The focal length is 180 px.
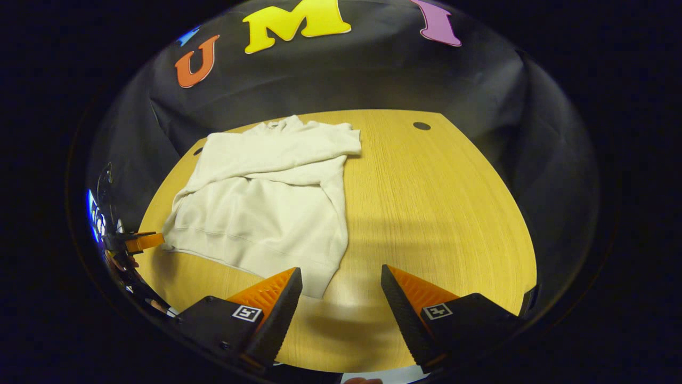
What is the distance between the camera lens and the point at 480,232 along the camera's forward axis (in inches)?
8.59

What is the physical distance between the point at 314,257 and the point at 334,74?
601 mm

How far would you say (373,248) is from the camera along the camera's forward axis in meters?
0.232

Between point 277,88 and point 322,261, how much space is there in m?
0.647

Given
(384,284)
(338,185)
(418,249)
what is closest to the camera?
(384,284)

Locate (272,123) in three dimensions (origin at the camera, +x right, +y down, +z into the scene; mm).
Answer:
(-257, -303, 539)

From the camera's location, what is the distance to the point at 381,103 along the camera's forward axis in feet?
1.738

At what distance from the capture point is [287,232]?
25.2 cm

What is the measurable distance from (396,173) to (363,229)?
152 millimetres

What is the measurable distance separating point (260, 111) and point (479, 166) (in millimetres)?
789

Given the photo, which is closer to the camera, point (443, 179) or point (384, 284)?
point (384, 284)

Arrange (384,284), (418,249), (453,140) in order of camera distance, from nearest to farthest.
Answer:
(384,284) < (418,249) < (453,140)

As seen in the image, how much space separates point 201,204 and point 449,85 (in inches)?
34.25

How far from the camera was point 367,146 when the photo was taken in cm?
40.1

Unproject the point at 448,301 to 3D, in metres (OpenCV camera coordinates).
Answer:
(0.063, 0.070, 0.067)

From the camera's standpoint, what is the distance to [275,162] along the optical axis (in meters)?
0.353

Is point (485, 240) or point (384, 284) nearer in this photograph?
point (384, 284)

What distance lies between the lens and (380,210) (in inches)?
10.80

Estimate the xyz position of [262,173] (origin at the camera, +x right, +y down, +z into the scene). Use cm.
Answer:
(-17.2, -5.6, 34.2)

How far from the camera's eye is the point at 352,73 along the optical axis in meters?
0.429

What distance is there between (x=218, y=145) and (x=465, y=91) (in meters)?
0.877

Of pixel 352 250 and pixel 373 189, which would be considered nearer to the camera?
pixel 352 250

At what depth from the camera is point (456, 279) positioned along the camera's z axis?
7.03 inches
